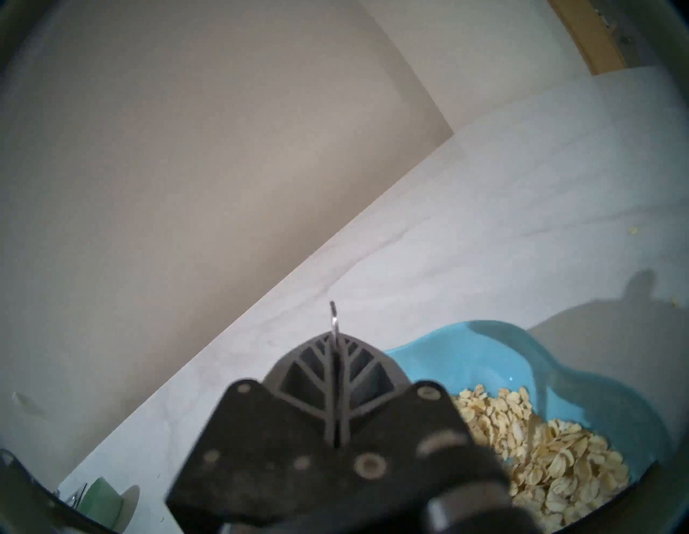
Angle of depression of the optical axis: 18°
